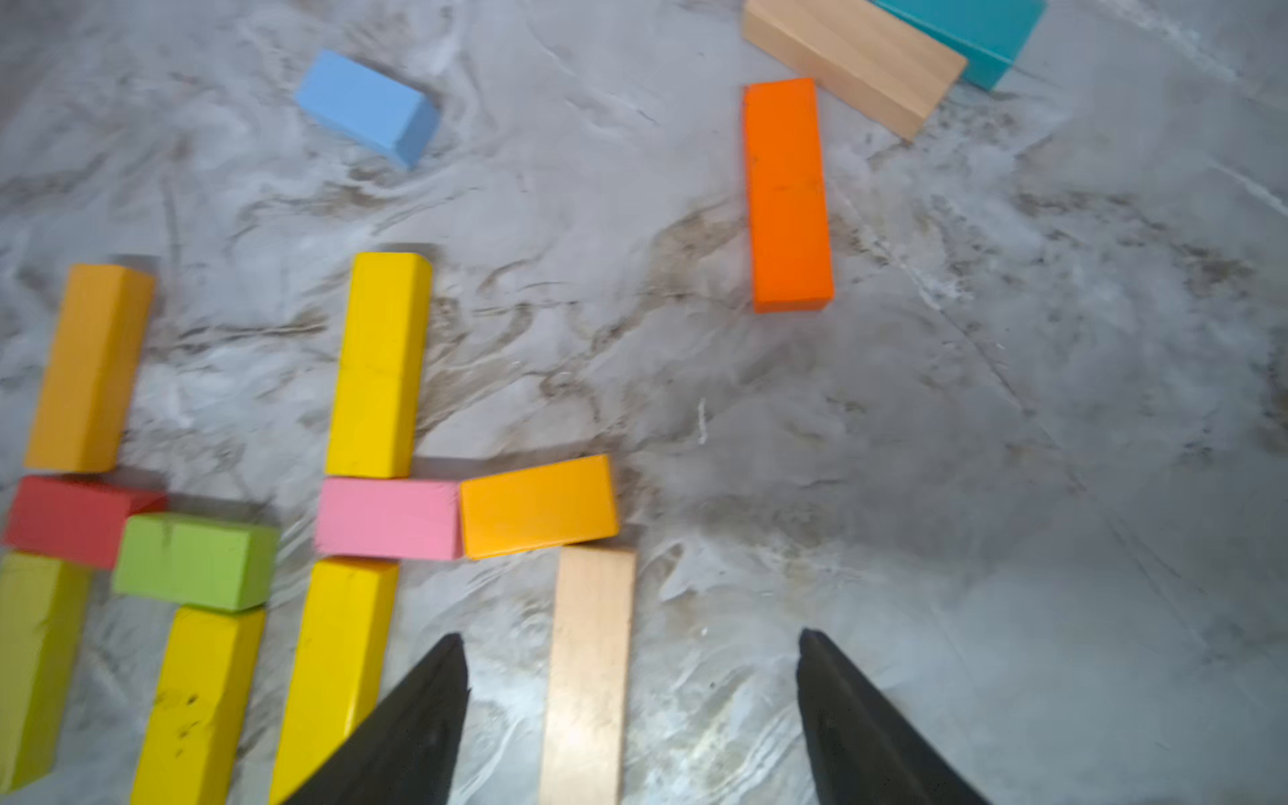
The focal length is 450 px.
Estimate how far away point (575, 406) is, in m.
0.193
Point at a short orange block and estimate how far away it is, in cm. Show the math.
Position in the image: (780, 107)
Edges: (782, 81), (794, 310)
Size in pixels = √((794 − 782)² + (310 − 81)²) = 229 px
Actual size ≈ 9.0 cm
Depth = focal length × actual size / size in pixels = 450 × 9.0 / 229 = 17.7 cm
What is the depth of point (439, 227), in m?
0.211
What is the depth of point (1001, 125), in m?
0.188
